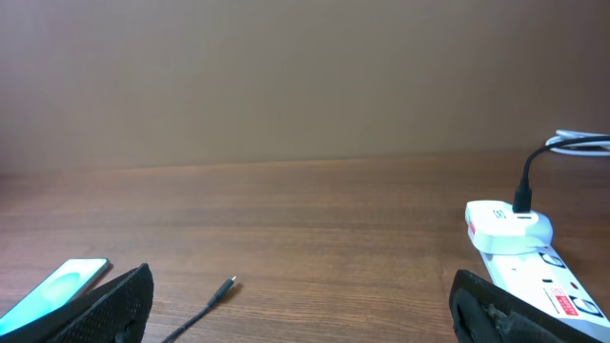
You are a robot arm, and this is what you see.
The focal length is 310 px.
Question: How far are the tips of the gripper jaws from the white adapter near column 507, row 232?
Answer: about 28.2cm

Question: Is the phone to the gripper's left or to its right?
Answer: left

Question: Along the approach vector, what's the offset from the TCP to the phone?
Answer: about 22.4cm

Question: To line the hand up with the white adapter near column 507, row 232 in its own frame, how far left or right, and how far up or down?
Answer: right 19.6cm, down 10.6cm

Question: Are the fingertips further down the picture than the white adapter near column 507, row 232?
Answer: yes

